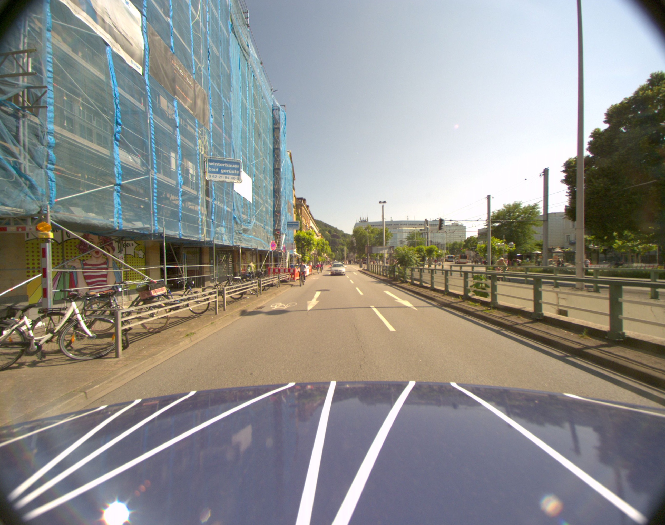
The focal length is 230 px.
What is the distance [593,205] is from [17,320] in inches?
1182

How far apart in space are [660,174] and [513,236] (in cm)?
4728

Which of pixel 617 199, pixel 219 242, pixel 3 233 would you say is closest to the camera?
pixel 3 233

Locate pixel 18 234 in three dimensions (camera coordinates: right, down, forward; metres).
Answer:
(-6.21, -0.59, 4.59)

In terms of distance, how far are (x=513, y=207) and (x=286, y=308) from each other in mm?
67103

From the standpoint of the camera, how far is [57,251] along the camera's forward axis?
22.8 feet

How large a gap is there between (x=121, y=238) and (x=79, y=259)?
6.48ft

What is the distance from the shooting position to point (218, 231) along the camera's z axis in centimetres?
1268

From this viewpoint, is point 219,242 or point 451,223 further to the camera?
point 451,223

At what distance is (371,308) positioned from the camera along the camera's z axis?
28.3ft

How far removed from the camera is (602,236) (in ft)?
66.8

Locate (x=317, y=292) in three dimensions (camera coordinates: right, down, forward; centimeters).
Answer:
(-91, 154, 1325)

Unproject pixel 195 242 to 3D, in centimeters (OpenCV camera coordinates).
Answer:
(-606, -101, 1025)

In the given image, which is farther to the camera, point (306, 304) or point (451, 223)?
point (451, 223)

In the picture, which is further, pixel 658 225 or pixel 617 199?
pixel 658 225

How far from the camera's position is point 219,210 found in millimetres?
12937

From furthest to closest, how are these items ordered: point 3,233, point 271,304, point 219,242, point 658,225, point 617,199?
point 658,225, point 617,199, point 219,242, point 271,304, point 3,233

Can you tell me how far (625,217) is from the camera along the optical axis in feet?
55.6

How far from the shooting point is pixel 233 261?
61.6 feet

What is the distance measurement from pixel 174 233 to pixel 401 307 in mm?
9156

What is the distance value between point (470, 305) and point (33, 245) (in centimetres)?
1331

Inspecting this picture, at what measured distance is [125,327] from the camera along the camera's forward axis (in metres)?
3.95

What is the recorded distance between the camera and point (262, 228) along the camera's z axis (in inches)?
760
